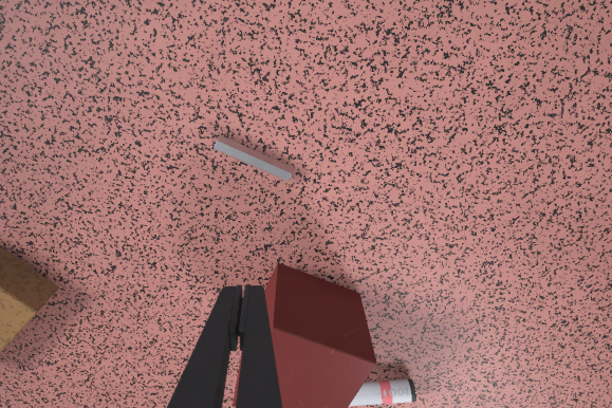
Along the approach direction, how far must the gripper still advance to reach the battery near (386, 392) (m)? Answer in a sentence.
The forward offset of the battery near (386, 392) from the gripper's fingertips along the gripper's axis is 0.105 metres.
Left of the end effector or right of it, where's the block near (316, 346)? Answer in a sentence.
With the gripper as reference, the block near (316, 346) sits to the right.
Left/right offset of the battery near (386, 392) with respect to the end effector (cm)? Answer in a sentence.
Lining my fingers up with the battery near (386, 392) takes a sideways move of 8.2 centimetres to the right.
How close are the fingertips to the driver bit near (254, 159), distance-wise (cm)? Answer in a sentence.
From the fingertips, the distance to the driver bit near (254, 159) comes to 11.5 centimetres.
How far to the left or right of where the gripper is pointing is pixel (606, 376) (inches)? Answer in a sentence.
In the left-right direction, pixel (606, 376) is displaced from the claw by 9.6 inches to the right.
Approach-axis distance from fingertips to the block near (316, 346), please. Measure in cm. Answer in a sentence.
Counting only the direction the gripper points, the block near (316, 346) is ahead of the jaw tips by 6.2 centimetres.
